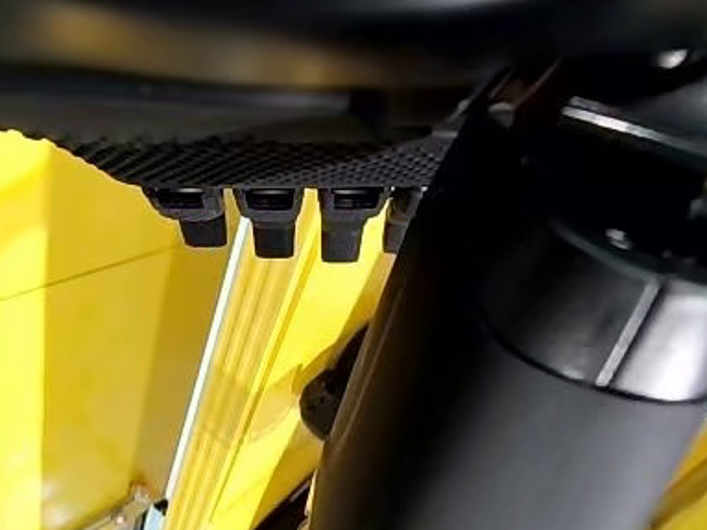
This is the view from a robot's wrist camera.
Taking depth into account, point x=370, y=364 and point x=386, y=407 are 0.6 cm apart.
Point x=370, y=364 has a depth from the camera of 7.3 cm.
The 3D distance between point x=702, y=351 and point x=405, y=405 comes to 3.0 cm.
